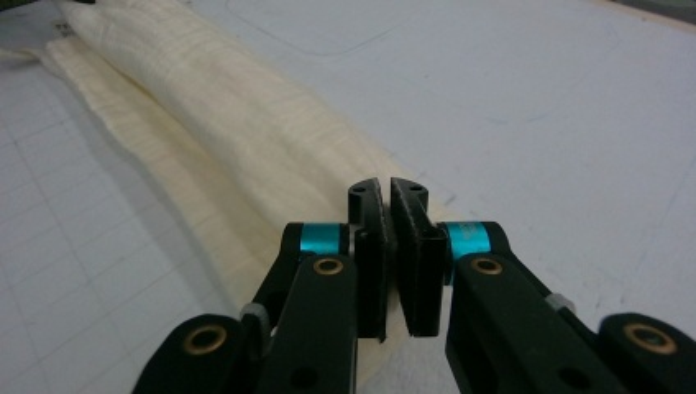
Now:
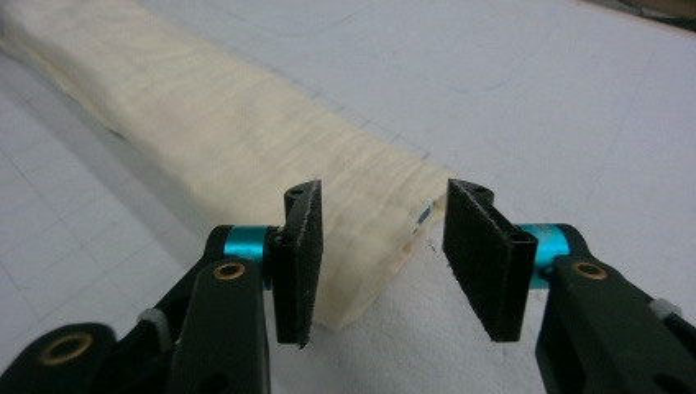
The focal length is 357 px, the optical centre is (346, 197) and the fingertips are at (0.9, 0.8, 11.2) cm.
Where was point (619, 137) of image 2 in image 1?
[684, 185]
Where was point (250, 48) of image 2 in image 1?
[278, 68]
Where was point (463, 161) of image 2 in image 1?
[493, 208]
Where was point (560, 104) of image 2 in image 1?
[613, 141]
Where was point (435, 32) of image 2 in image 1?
[476, 52]
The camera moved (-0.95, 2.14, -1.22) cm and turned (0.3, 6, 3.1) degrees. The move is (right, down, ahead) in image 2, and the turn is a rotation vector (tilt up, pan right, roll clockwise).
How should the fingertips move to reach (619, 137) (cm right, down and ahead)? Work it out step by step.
In image 1: (684, 185)
Lens distortion: small
Corrected for the turn = (684, 185) rotated by (-0.3, -6, -3.1) degrees = (618, 172)
Shift in y = 172 - 137 = 35 px
Pixels from centre = 172 - 197 = -25 px
Depth = (focal length · move down - pixels from centre · move ahead) / shift = (357 · 2.14 - (-25) · (-1.22)) / 35 = (763.98 - 30.5) / 35 = 733.48 / 35 = 21.0 cm
Right of the camera ≈ 16.2 cm
Down from the camera ≈ -3.6 cm
Offset = (right, down, depth) - fingertips = (16.2, -3.6, 21.0) - (0.9, 0.8, 11.2) = (15.3, -4.4, 9.8) cm
Between the fingers? no
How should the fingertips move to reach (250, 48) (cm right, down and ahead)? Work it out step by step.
In image 1: (278, 68)
Lens distortion: small
Corrected for the turn = (278, 68) rotated by (-0.3, -6, -3.1) degrees = (231, 72)
Shift in y = 72 - 48 = 24 px
Pixels from centre = 72 - 197 = -125 px
Depth = (focal length · move down - pixels from centre · move ahead) / shift = (357 · 2.14 - (-125) · (-1.22)) / 24 = (763.98 - 152.5) / 24 = 611.48 / 24 = 25.5 cm
Right of the camera = (x - centre x) · depth / focal length = (250 - 346) · 25.5 / 357 = -6.9 cm
Down from the camera = (y - centre y) · depth / focal length = (48 - 197) · 25.5 / 357 = -10.6 cm
Offset = (right, down, depth) - fingertips = (-6.9, -10.6, 25.5) - (0.9, 0.8, 11.2) = (-7.8, -11.4, 14.3) cm
Between the fingers? no
